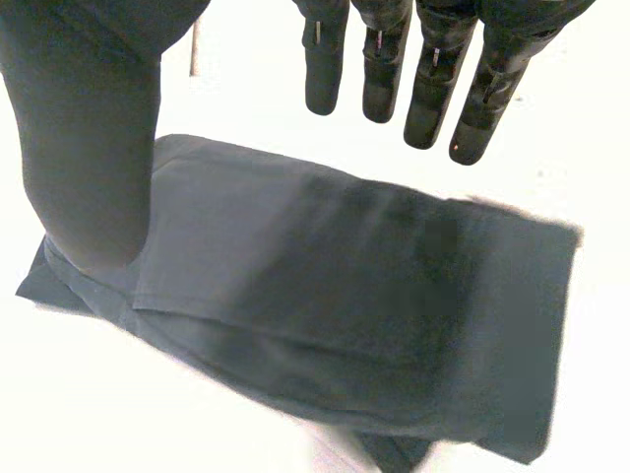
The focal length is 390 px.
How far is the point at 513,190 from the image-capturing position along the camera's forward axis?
625 millimetres

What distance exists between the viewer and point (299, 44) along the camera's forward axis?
0.754 meters

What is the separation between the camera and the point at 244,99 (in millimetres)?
855

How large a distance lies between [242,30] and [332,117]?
0.918 feet

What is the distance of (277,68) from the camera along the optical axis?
0.800 meters

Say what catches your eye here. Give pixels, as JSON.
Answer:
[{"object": "layered shorts", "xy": [345, 297]}]

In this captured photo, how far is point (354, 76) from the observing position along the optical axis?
0.713 m

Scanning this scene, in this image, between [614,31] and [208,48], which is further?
[208,48]

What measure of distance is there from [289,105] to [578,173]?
53.2 centimetres

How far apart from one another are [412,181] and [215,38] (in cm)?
55.3

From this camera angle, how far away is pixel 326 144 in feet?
2.383

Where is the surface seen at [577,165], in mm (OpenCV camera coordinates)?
(391, -100, 565)

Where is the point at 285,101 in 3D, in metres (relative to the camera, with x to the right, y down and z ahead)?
(-0.054, -0.277, 0.812)

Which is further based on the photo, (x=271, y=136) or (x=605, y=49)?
(x=271, y=136)

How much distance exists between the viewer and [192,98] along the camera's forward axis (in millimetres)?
787

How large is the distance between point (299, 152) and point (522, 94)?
1.170ft

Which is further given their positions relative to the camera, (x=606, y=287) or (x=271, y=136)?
(x=271, y=136)

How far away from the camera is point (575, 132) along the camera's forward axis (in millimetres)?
554
